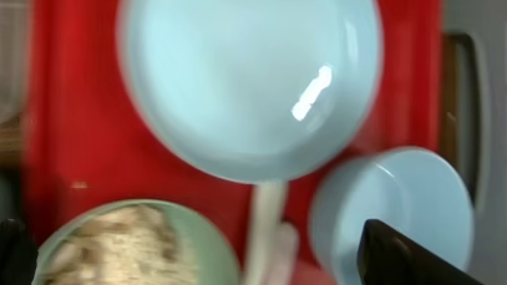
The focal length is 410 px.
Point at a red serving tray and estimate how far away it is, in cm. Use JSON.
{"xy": [99, 161], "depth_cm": 25.1}
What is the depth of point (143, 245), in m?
0.250
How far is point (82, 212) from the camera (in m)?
0.248
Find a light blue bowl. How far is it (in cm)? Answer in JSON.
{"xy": [400, 186], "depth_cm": 31.8}
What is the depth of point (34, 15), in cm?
22.7
